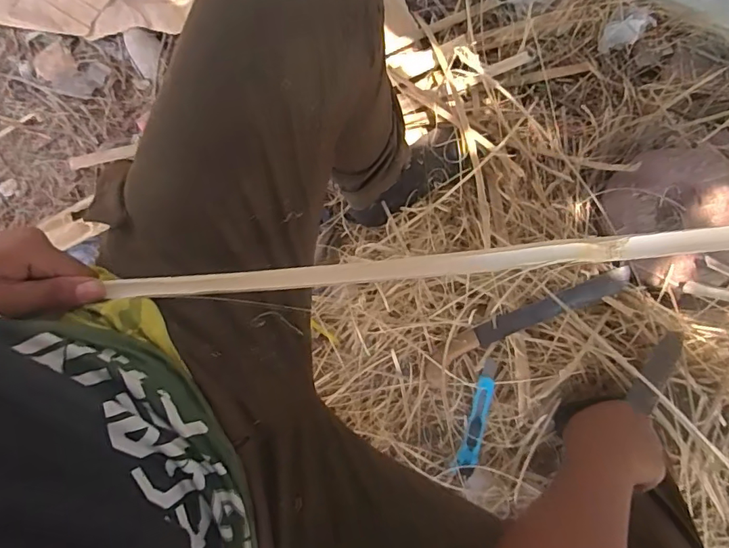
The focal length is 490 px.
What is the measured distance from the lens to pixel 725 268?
2.130ft

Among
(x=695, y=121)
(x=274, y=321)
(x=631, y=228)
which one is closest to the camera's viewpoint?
(x=274, y=321)

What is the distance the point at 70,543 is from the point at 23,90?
0.92 meters

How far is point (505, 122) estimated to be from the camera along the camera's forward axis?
788mm

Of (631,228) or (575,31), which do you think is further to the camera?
(575,31)

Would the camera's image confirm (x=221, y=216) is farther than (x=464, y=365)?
No

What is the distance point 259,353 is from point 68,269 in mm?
159

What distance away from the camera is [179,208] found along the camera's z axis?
37.8cm

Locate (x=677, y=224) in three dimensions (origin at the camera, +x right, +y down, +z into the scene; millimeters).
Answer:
(447, -71, 681)

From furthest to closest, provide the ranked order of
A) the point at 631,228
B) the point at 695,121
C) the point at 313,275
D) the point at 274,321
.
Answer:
the point at 695,121 > the point at 631,228 > the point at 274,321 > the point at 313,275

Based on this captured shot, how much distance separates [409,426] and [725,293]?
47.8 cm

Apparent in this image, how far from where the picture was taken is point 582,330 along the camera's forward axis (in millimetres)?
680

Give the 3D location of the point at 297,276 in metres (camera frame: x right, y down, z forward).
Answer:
(-0.050, 0.002, 0.367)

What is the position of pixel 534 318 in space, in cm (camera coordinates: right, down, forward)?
(24.5, 6.4, 69.5)

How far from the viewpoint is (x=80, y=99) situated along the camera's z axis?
841 mm

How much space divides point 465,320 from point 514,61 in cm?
45.0

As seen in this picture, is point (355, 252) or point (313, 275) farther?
point (355, 252)

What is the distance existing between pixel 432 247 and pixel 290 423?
41.6 centimetres

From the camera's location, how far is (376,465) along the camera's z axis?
410 mm

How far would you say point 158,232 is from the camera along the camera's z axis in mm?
381

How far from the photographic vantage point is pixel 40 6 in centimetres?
87.4

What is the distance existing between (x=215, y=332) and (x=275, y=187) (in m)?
0.12

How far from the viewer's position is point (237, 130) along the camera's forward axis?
0.36 metres
